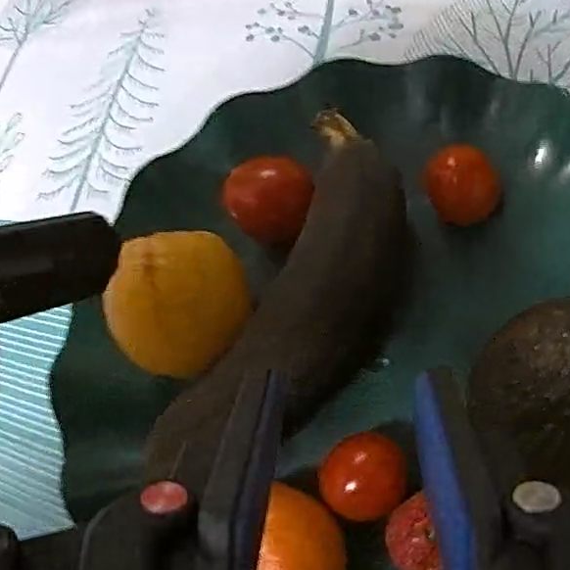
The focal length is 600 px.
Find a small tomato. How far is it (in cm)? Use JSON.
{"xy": [364, 475], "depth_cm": 16.6}
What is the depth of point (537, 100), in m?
0.213
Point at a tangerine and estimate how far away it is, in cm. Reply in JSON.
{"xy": [296, 567], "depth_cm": 14.9}
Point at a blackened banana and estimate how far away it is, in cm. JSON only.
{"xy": [333, 278], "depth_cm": 18.8}
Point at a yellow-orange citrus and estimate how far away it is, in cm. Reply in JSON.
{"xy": [176, 303], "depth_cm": 18.1}
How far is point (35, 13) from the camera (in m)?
0.366
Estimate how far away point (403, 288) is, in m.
0.212
